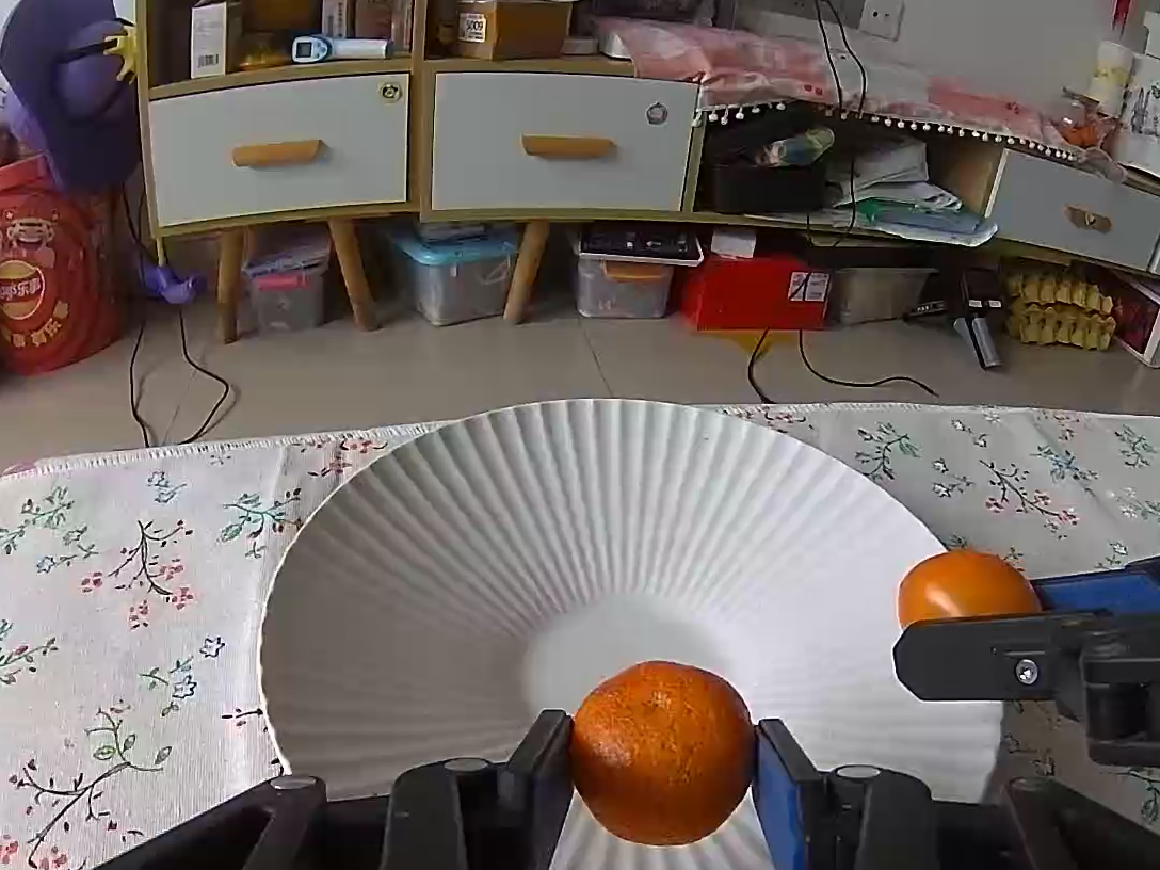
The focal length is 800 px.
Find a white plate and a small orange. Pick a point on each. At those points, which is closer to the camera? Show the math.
White plate: pixel (521, 554), depth ≈ 26.2 cm
Small orange: pixel (663, 742), depth ≈ 13.6 cm
Depths: 13.6 < 26.2
Closer: small orange
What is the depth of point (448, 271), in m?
1.075
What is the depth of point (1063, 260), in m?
1.289
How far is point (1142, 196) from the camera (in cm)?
122.3
